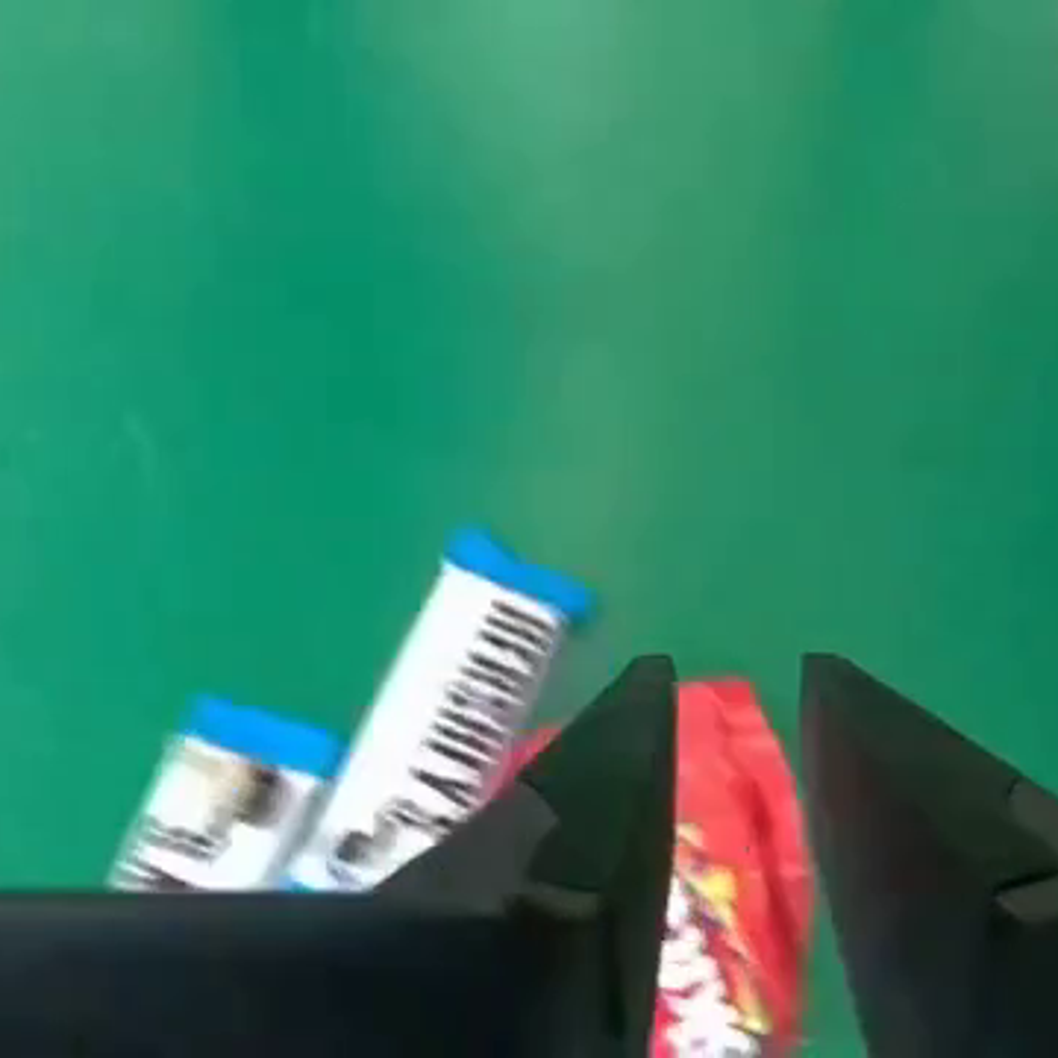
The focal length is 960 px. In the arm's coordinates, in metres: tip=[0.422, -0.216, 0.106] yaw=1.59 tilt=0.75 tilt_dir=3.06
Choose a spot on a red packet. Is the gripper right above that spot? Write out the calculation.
Red packet: pixel (724, 853)
Where the gripper would land: (665, 813)
Gap right in the picture: about 0.011 m
Gap up in the picture: about -0.009 m
Picture right, in the arm's axes = (cos(yaw), sin(yaw)) = (cos(1.59), sin(1.59)) = (-0.019, 1.000)
Picture up, in the arm's axes = (-sin(yaw), cos(yaw)) = (-1.000, -0.019)
Move = gap right * picture right + gap up * picture up = 0.011 * (-0.019, 1.000) + (-0.009) * (-1.000, -0.019) = (0.009, 0.011) m
New position = tip + move = (0.422, -0.216) + (0.009, 0.011) = (0.431, -0.205) m
Distance to move = sqrt(0.009^2 + 0.011^2) = 0.014 m
Lined up (within 0.02 m)? 0.014 < 0.02, so yes
